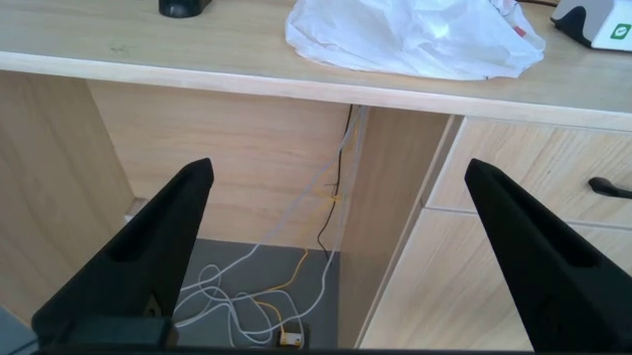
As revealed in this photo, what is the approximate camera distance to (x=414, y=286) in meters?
0.47

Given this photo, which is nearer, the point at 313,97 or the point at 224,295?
the point at 313,97

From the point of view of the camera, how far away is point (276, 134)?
2.673ft

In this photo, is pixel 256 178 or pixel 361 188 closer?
pixel 361 188

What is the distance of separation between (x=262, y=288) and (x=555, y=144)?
88.8 centimetres

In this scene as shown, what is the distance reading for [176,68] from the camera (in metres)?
0.27

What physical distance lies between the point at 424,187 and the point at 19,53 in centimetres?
38.6

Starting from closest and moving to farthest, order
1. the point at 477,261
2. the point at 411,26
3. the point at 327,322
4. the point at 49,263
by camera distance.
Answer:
the point at 411,26
the point at 477,261
the point at 49,263
the point at 327,322

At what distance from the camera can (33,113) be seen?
2.071 feet

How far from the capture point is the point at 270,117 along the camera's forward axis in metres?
0.79

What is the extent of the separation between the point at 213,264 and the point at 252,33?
34.17 inches

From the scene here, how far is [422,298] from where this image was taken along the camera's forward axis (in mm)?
486

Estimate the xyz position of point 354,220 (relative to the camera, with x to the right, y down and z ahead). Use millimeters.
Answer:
(94, 105, 808)

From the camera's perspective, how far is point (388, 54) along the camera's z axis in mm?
269

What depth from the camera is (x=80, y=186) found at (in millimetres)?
769

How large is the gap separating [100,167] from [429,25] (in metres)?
0.86

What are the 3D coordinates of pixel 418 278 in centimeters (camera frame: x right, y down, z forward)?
(14.0, 13.8, 45.2)

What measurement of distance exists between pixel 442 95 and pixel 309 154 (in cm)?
59.1

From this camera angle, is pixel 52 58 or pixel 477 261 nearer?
pixel 52 58

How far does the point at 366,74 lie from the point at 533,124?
0.15 metres

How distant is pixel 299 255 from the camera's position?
3.541 ft

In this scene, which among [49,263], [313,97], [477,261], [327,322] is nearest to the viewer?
[313,97]

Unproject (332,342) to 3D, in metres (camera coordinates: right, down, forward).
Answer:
(0.046, 0.462, 0.923)
